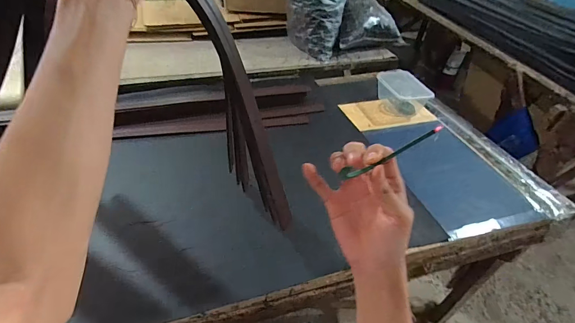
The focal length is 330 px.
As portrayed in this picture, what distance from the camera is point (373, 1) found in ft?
4.54

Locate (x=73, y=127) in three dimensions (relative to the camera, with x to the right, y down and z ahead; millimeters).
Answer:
(-155, -25, 225)

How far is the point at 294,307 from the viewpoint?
2.177 ft

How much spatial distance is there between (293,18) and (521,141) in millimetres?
1036

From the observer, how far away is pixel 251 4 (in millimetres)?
1466

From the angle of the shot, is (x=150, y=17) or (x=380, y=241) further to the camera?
(x=150, y=17)

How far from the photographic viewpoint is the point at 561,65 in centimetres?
139.8

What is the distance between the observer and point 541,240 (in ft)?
2.84

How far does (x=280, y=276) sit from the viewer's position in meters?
0.66

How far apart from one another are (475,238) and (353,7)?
3.391 feet

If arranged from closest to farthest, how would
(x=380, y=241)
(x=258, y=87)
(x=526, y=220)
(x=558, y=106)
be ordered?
(x=380, y=241), (x=526, y=220), (x=258, y=87), (x=558, y=106)

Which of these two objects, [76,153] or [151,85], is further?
[151,85]

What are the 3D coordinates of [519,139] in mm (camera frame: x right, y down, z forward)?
(923, -88, 1374)

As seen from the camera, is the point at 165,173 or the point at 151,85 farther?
the point at 151,85

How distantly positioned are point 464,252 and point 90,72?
822 millimetres

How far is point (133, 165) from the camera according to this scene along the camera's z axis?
88.9 centimetres

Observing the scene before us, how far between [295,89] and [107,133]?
95.2 centimetres

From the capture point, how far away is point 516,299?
1.53 metres

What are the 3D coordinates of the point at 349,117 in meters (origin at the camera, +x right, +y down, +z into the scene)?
(0.204, -0.148, 1.102)

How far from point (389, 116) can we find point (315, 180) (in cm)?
82.4

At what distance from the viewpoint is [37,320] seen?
0.608 ft

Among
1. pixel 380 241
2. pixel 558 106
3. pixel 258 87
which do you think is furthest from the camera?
pixel 558 106

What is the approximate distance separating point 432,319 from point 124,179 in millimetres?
1192
